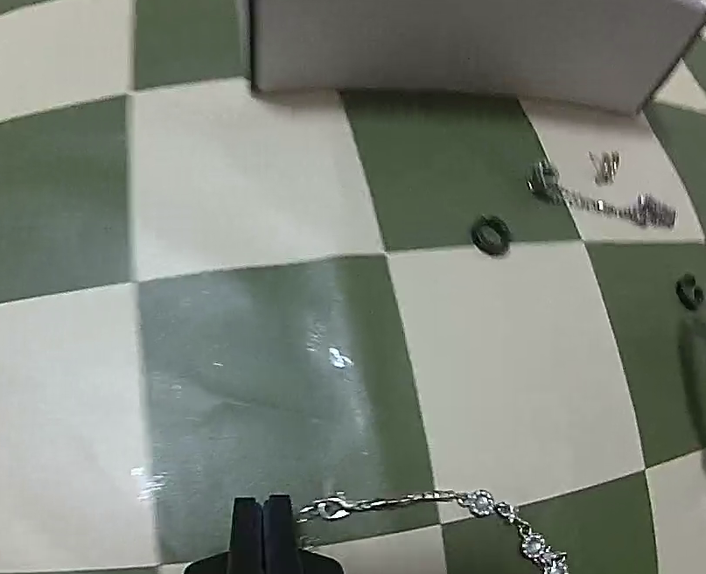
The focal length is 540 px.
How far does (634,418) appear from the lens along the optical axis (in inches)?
6.41

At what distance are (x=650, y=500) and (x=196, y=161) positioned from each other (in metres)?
0.191

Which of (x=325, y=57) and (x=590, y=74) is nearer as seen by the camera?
(x=325, y=57)

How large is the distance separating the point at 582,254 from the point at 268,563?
0.153m

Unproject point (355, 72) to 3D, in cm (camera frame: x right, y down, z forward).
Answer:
(0.3, -7.9, 18.6)

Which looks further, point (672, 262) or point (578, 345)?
point (672, 262)

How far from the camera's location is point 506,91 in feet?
0.673

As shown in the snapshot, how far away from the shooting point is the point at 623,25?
0.171m

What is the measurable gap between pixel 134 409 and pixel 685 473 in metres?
0.186

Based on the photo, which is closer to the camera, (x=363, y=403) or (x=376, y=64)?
(x=363, y=403)

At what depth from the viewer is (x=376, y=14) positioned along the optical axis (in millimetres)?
162

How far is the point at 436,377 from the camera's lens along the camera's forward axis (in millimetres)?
155

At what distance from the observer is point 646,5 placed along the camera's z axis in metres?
0.161

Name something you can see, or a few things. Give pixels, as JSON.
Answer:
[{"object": "silver bracelet", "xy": [535, 547]}]

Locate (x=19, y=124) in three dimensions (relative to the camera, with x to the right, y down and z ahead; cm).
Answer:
(-12.1, -6.7, 16.8)

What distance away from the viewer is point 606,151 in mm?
213

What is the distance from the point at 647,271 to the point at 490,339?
0.272ft

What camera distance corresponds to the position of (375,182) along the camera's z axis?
0.180 metres
